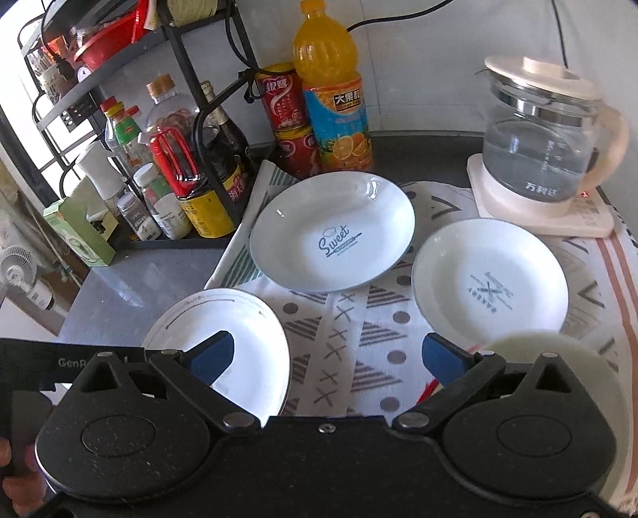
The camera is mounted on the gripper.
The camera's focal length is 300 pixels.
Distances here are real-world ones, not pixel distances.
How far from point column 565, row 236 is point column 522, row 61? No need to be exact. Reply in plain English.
My estimate is 24 cm.
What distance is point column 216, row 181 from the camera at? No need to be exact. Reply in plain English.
About 33 cm from the camera.
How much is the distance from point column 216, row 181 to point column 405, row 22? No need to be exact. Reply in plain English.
~34 cm
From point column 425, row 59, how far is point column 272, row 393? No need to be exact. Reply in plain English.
I get 48 cm.
